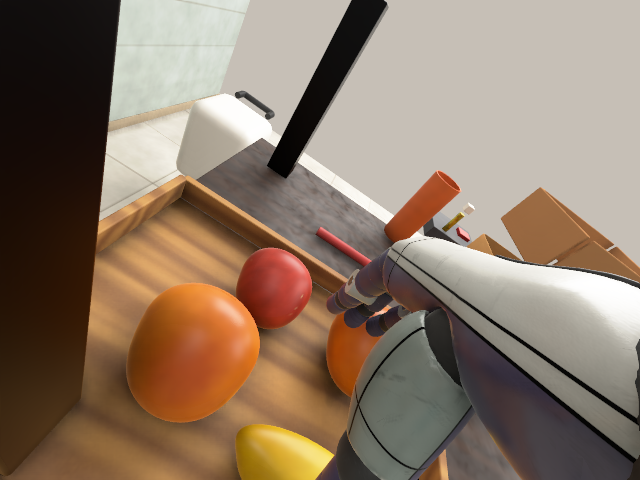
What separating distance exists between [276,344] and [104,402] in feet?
0.449

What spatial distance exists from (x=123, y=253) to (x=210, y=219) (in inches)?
4.06

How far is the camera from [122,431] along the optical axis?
0.612 feet

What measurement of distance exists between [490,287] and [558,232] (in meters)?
0.489

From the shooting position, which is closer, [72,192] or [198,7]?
[72,192]

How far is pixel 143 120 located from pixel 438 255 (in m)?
2.082

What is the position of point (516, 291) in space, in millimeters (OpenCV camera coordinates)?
(42, 11, 61)

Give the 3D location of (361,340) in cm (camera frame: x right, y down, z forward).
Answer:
(3.7, 8.9, 25.5)

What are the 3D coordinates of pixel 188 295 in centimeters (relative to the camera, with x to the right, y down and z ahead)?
(-8.5, 3.6, 18.6)

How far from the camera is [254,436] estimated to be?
0.626 feet

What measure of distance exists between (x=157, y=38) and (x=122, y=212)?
5.510 ft

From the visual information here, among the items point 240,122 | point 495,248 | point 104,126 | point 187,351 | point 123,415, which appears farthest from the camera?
point 240,122

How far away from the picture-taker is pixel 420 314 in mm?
83

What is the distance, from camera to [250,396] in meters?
0.241

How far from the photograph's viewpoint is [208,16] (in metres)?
1.696

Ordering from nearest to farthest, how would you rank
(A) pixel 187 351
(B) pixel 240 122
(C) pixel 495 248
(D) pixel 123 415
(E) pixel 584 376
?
(E) pixel 584 376 < (A) pixel 187 351 < (D) pixel 123 415 < (C) pixel 495 248 < (B) pixel 240 122

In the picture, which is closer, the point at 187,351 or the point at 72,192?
the point at 72,192

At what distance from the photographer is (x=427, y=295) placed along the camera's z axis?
0.087m

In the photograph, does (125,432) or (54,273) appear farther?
(125,432)

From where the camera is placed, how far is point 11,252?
6.6cm

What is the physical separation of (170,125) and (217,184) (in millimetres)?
1742

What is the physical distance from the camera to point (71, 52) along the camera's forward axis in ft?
0.168

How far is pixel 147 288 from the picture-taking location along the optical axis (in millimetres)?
255
